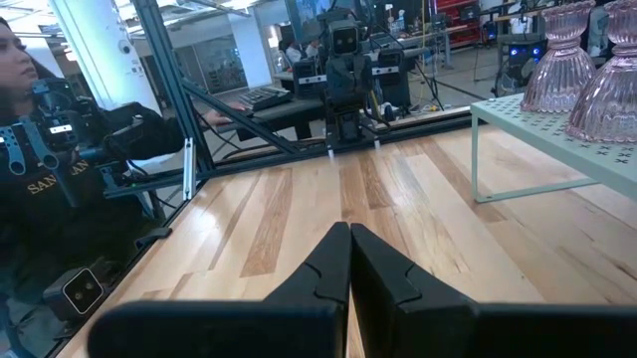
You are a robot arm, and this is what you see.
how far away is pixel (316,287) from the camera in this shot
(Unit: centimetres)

6.3 cm.

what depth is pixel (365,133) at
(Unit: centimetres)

76.1 cm.

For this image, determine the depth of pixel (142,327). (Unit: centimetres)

3.5 cm.

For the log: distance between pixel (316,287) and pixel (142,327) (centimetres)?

3.4 cm.

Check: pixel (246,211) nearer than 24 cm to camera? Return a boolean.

False

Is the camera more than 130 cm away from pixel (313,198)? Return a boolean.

False

